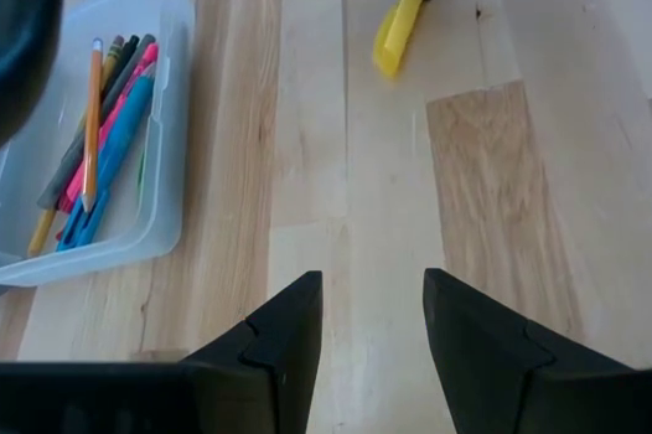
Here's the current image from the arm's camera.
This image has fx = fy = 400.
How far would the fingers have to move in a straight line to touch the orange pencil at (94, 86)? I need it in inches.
Close to 11.4 inches.
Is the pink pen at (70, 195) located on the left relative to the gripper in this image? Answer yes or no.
yes
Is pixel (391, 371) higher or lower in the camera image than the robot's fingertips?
Pixel (391, 371) is lower in the camera image.
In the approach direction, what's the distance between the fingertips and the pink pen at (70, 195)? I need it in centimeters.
15.0 centimeters more.
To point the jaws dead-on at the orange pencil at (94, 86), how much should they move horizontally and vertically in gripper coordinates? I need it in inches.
You'd move 7.5 inches left and 1.9 inches up.
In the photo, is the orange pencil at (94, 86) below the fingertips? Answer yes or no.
No.
